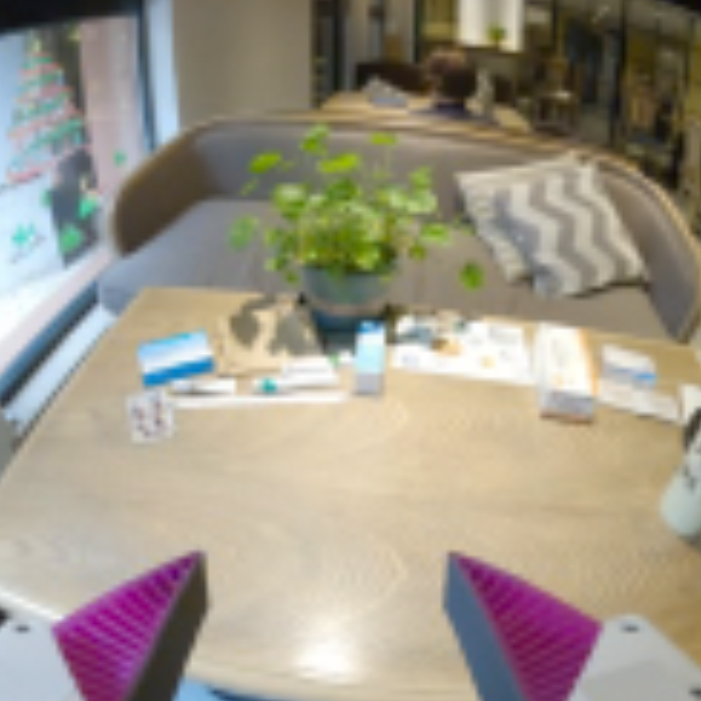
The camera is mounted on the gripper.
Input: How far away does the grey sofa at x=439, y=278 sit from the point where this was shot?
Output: 138.5 cm.
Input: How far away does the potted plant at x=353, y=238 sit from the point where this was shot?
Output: 66.1 cm.
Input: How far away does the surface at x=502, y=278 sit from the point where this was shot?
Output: 141.7 cm.
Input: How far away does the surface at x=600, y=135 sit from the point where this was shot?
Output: 540.5 cm.
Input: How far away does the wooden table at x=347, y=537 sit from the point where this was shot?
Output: 49.6 cm.
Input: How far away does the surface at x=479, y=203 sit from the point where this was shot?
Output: 150.8 cm.
